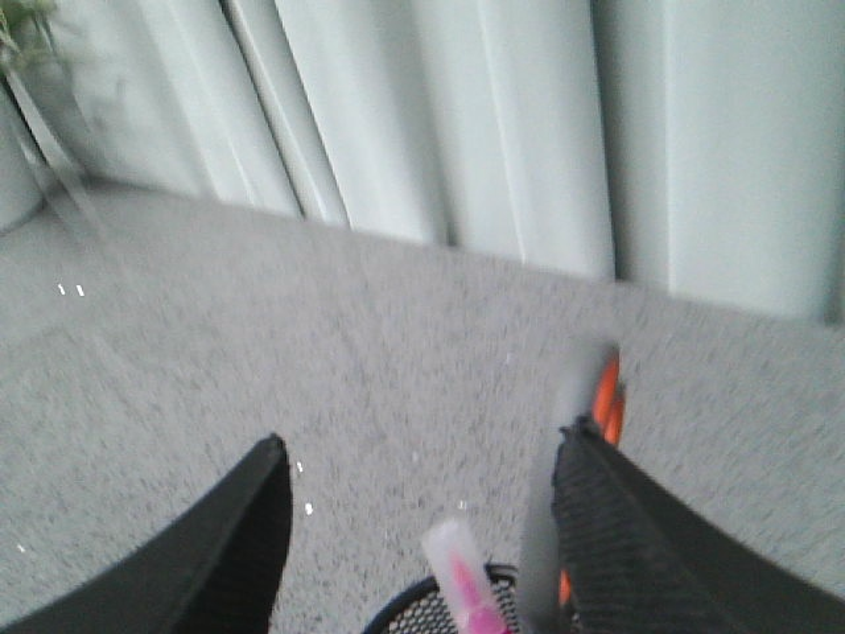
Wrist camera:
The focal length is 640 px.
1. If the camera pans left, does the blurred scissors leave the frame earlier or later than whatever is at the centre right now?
earlier
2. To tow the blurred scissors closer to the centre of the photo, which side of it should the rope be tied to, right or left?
left
